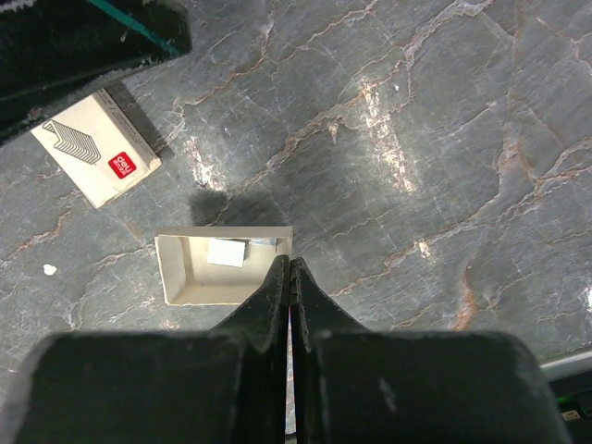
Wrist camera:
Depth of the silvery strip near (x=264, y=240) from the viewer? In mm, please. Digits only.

149

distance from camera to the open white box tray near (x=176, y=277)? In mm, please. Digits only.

149

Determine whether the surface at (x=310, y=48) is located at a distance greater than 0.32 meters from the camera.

nope

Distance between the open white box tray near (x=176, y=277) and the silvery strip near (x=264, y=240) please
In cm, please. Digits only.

3.9

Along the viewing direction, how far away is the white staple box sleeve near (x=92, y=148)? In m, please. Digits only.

0.141

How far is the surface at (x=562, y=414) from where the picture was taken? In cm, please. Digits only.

17.9

